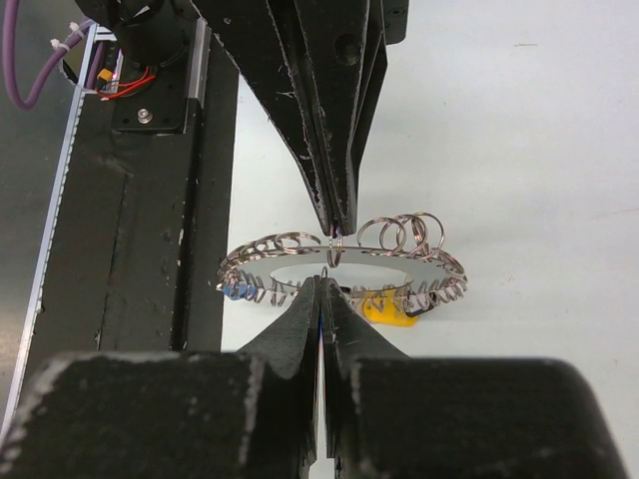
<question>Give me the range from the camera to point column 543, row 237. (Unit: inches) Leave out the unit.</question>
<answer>14.4</answer>
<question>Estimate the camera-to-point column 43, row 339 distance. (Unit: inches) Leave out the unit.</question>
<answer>12.9</answer>
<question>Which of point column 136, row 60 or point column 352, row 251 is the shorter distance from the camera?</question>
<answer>point column 352, row 251</answer>
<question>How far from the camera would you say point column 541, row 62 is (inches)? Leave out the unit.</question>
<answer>16.7</answer>
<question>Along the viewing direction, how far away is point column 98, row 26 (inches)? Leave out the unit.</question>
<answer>16.9</answer>
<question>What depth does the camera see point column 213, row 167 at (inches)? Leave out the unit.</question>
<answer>15.3</answer>
